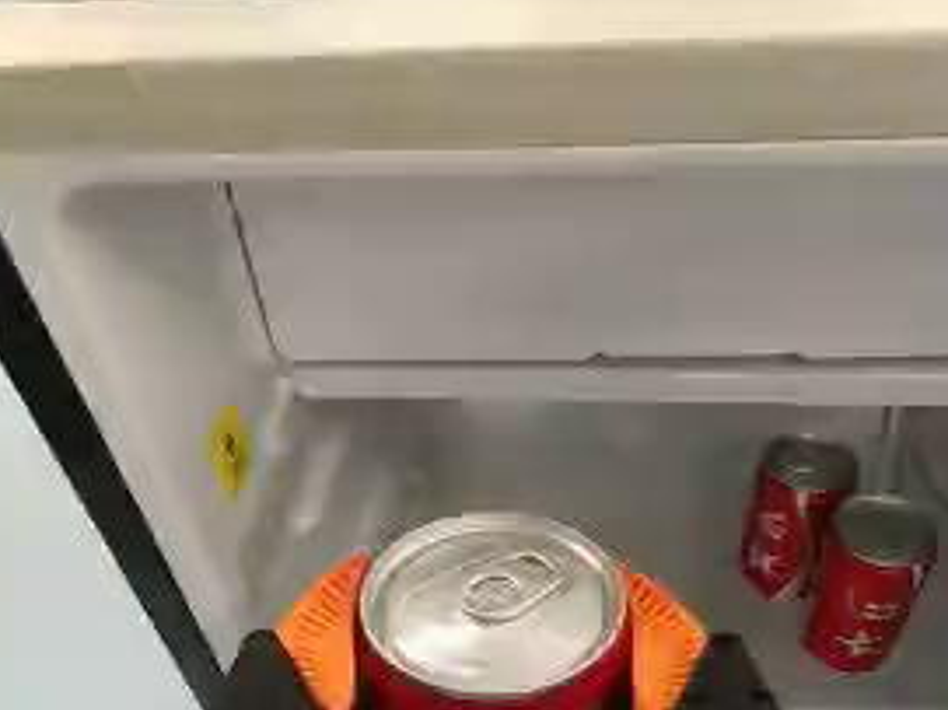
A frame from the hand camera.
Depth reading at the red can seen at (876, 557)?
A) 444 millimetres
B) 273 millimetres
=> A) 444 millimetres
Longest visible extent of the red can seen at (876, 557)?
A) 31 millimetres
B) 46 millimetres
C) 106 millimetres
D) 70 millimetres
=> C) 106 millimetres
